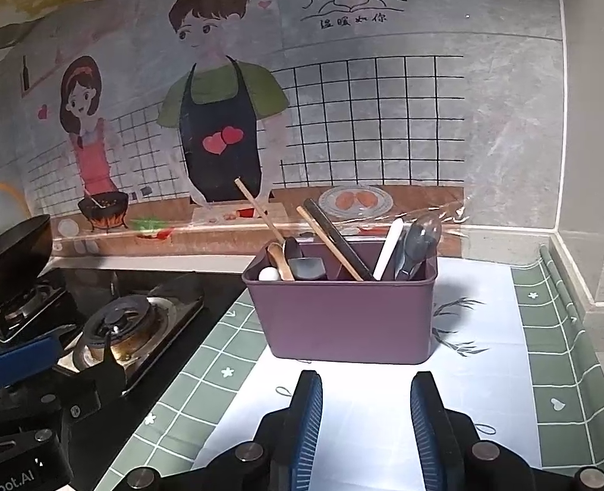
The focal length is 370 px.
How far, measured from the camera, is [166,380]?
1.272 feet

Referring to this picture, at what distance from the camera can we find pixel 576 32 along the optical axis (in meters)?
0.294

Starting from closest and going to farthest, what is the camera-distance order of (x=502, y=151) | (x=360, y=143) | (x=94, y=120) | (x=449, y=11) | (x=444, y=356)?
(x=444, y=356) → (x=449, y=11) → (x=502, y=151) → (x=360, y=143) → (x=94, y=120)

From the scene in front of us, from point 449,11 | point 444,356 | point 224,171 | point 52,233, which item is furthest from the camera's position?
point 52,233

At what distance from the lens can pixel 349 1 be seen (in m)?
0.432

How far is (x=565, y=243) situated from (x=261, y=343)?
426mm

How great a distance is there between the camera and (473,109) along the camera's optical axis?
436 mm

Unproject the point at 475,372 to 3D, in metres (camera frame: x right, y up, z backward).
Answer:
(0.170, -0.125, -0.317)

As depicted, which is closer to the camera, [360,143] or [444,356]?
[444,356]

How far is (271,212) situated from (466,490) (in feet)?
1.915

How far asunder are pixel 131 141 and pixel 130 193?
0.116 meters

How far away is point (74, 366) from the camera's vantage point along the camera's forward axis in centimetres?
42.8

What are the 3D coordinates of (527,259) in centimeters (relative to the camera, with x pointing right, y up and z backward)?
(33.4, -1.4, -47.4)

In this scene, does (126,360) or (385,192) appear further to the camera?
(385,192)

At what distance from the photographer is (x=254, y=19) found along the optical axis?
49.1 centimetres

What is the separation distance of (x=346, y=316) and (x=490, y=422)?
16.7 cm

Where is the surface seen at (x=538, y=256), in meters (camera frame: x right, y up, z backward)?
(0.350, -0.008, -0.463)

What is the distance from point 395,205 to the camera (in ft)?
1.768

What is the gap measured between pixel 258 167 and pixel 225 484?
57.0 centimetres

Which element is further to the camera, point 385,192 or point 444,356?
point 385,192

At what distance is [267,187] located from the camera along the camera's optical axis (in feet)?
2.002

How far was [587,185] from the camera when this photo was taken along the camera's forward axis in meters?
0.326

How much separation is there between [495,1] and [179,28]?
500 mm
